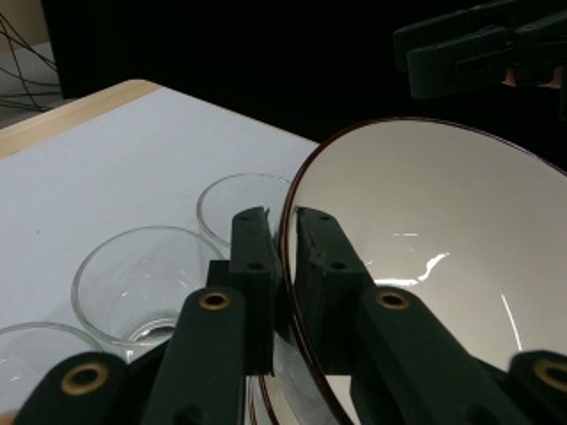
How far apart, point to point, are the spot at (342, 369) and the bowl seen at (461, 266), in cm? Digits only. 12.1
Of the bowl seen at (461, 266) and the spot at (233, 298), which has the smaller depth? spot at (233, 298)
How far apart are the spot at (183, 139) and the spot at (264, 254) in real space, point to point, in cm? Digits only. 38.6
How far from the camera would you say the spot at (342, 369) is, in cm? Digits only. 7.7
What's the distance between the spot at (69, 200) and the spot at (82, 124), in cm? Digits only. 14.2
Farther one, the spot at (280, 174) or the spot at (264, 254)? spot at (280, 174)
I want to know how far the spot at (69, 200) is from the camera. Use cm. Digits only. 33.5
